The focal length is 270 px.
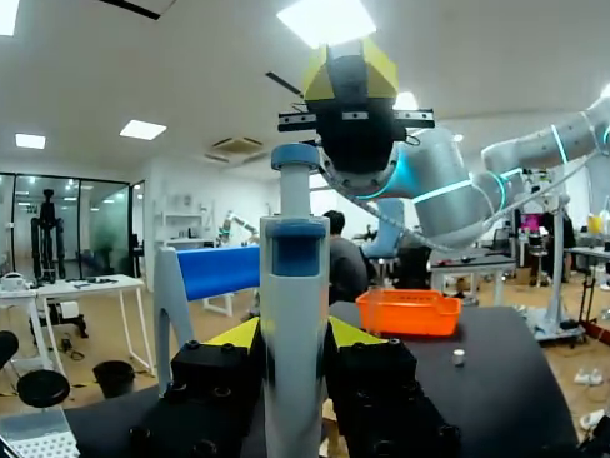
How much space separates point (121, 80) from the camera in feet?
6.280

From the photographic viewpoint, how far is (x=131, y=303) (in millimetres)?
3300

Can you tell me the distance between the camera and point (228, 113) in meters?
3.110

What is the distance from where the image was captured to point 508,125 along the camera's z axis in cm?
314.4

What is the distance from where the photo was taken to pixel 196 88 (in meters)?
2.416

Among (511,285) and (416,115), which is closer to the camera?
(416,115)

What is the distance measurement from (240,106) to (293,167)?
3.357m

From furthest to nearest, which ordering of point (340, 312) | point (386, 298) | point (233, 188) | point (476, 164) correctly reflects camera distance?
point (233, 188) → point (476, 164) → point (340, 312) → point (386, 298)

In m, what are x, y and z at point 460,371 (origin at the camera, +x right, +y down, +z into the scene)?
(0.310, 0.282, 0.405)

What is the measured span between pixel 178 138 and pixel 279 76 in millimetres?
2190

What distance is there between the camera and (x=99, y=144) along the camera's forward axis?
328.9cm

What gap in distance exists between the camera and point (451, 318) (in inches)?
22.61

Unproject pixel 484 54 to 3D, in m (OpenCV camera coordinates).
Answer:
(1.825, -1.707, 1.758)

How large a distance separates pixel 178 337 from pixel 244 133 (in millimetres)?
3988

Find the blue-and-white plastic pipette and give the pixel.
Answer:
(294, 320)

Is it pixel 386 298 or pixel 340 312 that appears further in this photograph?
pixel 340 312

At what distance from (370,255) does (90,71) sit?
3427 millimetres

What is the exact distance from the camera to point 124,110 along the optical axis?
8.265 feet
